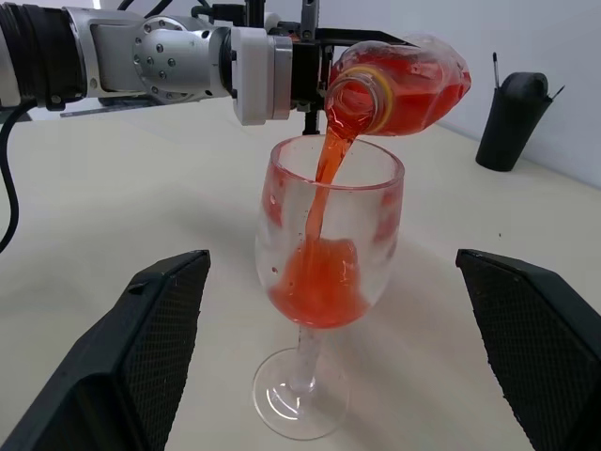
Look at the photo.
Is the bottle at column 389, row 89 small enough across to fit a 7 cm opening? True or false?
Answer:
true
